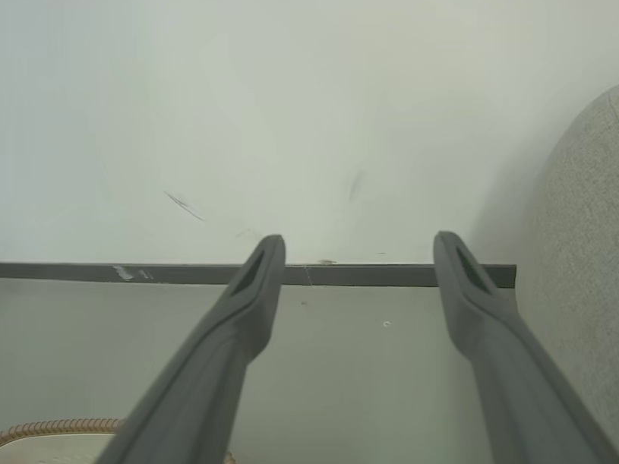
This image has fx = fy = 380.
Find the dark baseboard. Give the pixel, then the depth in m. Not visible? Then just say "not visible". (42,270), 0.782 metres
Is the point at (45,297) in excess of 0.5 metres from the lens? (Y/N) Y
